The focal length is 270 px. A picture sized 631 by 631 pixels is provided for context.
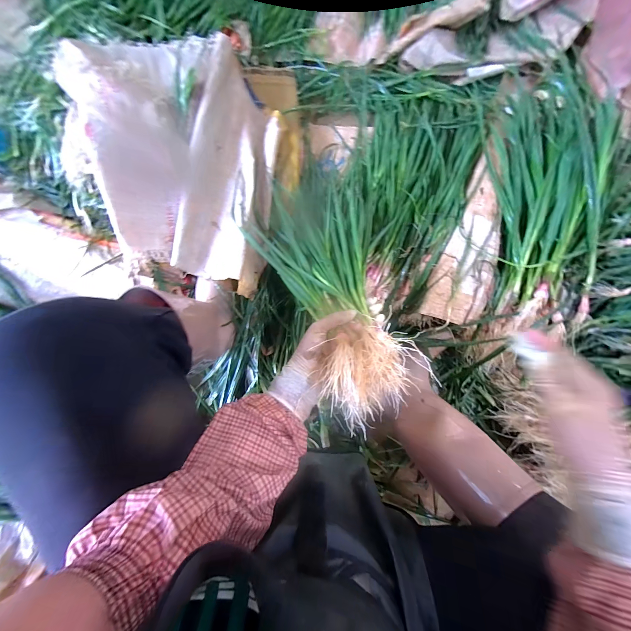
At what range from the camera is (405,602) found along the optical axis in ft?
1.009

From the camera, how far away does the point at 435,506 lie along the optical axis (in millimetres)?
613

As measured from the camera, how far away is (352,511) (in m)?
0.410

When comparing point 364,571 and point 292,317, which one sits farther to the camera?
point 292,317

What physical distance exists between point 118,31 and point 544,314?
118.8cm

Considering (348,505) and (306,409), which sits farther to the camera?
(348,505)

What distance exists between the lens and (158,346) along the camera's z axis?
0.281m

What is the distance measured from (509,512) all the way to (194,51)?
3.609ft

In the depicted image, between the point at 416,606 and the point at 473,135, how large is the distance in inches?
33.04

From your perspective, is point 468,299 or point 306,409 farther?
point 468,299

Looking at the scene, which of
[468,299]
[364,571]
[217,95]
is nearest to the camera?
[364,571]

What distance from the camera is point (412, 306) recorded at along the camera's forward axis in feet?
1.843

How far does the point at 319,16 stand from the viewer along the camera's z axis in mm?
768

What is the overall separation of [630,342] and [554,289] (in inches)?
6.41

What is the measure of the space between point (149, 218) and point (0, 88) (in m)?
0.692

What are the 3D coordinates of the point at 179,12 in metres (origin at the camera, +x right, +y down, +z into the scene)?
(-0.397, -0.880, 0.778)

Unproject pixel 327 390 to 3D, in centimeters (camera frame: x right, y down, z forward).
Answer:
(1.5, 9.0, 32.3)

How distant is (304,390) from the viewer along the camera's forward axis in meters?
0.355

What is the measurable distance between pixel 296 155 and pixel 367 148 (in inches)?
7.85

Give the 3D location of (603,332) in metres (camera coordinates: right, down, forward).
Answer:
(0.604, 0.035, 0.560)

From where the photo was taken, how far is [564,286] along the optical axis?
2.029ft

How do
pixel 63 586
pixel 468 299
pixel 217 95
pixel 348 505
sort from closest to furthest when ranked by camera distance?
pixel 63 586
pixel 348 505
pixel 468 299
pixel 217 95

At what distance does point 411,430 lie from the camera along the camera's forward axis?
504 millimetres
